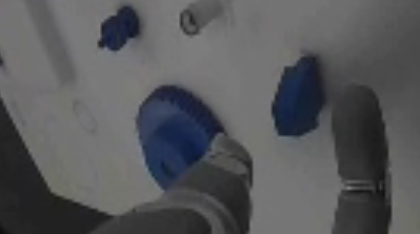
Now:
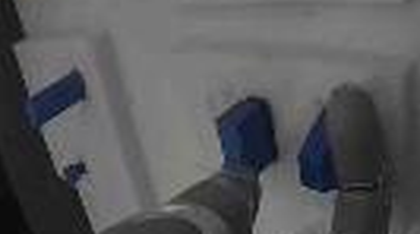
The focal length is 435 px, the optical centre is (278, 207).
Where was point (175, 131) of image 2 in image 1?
out of view
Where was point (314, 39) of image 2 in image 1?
out of view
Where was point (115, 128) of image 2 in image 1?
out of view
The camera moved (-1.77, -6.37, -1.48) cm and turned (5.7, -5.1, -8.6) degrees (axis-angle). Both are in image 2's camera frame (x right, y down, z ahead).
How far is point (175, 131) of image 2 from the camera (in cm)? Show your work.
Same point in image 1: out of view, so can't triangulate
Depth ~ 23.0 cm
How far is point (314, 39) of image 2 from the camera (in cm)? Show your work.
Same point in image 1: out of view, so can't triangulate
Depth ~ 14.4 cm
